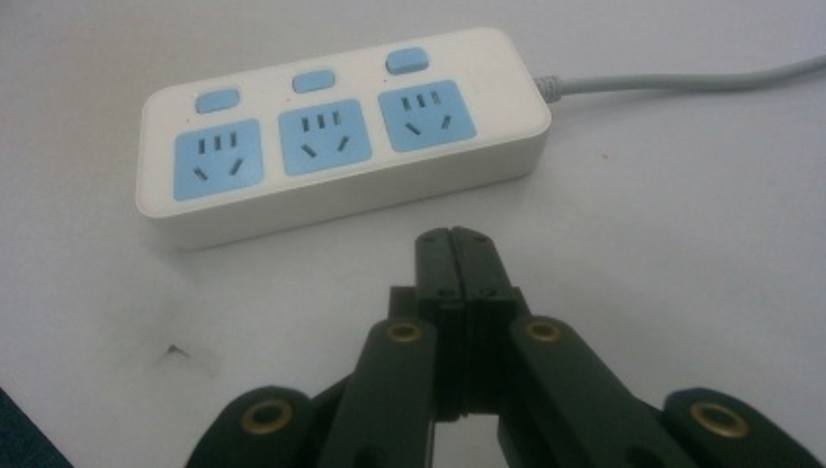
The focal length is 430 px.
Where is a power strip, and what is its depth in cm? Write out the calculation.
Location: (314, 141)
Edges: (139, 176), (541, 96)
Size in pixels = √((541 - 139)² + (176 - 96)²) = 410 px
Real size ≈ 16.4 cm
Depth = focal length · real size / size in pixels = 430 · 16.4 / 410 = 17.2 cm
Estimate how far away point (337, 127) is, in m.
0.171
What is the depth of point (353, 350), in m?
0.159
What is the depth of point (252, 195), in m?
0.157
